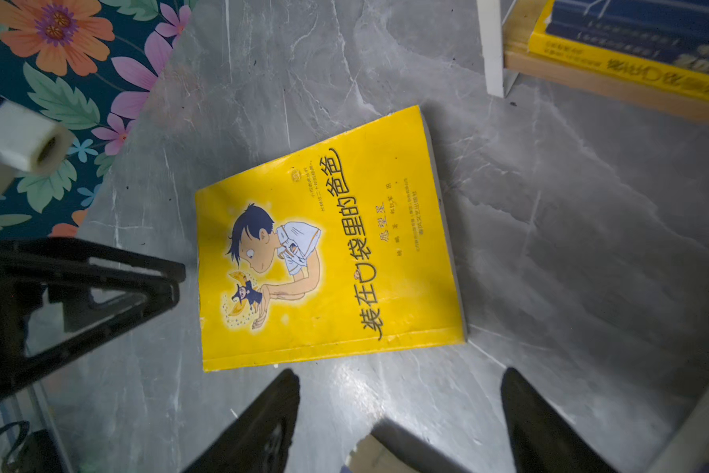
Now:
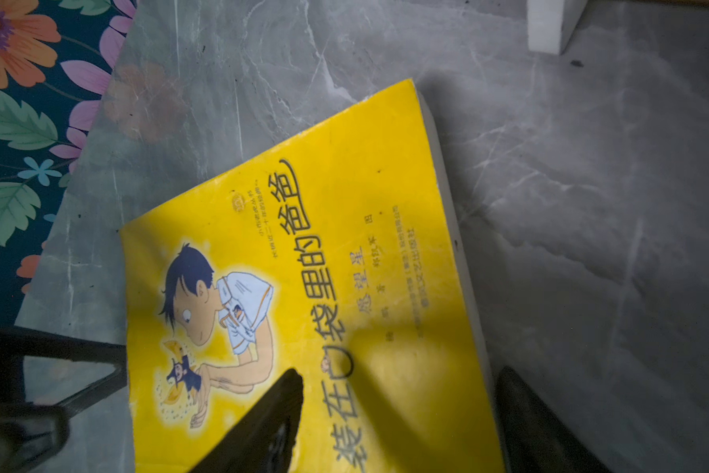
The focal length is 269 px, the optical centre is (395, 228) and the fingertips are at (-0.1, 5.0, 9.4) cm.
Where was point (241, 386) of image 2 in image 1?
[295, 295]
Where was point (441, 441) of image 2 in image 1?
[428, 310]
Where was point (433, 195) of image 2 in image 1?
[428, 172]
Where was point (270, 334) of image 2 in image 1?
[318, 259]
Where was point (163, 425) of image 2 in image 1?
[229, 330]
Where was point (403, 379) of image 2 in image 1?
[407, 277]
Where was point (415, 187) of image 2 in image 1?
[418, 168]
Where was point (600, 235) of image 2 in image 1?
[519, 198]
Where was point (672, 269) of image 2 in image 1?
[552, 214]
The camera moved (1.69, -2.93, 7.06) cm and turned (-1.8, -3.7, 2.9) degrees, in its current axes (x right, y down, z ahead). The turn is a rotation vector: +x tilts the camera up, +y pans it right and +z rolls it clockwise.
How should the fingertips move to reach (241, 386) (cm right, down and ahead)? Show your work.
Match in image 1: (295, 295)
Lens distortion: small
With the camera's turn undone = (295, 295) rotated by (1.8, 3.7, -2.9) degrees = (318, 289)
Parallax in y = 289 - 386 = -97 px
Pixels from centre = 289 - 228 = 61 px
Depth = (focal length · move down - pixels from centre · move ahead) / parallax = (269 · (-2.93) - 61 · 7.06) / (-97) = (-788.17 - 430.66) / (-97) = -1218.83 / (-97) = 12.6 cm
Right of the camera ≈ -7.3 cm
Down from the camera ≈ 7.0 cm
From the fingertips = (right, down, depth) - fingertips = (-7.3, 7.0, 12.6) - (-0.1, 5.0, 9.4) = (-7.2, 2.0, 3.2) cm
Would the fingertips close on that exact spot? no
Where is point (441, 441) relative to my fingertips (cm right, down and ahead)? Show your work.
Match in image 1: (428, 310)
Lens distortion: small
With the camera's turn undone = (428, 310) rotated by (1.8, 3.7, -2.9) degrees = (449, 299)
Parallax in y = 299 - 441 = -142 px
Pixels from centre = 299 - 228 = 71 px
Depth = (focal length · move down - pixels from centre · move ahead) / parallax = (269 · (-2.93) - 71 · 7.06) / (-142) = (-788.17 - 501.26) / (-142) = -1289.43 / (-142) = 9.1 cm
Right of the camera ≈ 1.5 cm
Down from the camera ≈ 6.7 cm
From the fingertips = (right, down, depth) - fingertips = (1.5, 6.7, 9.1) - (-0.1, 5.0, 9.4) = (1.6, 1.7, -0.3) cm
Would the fingertips close on that exact spot? maybe
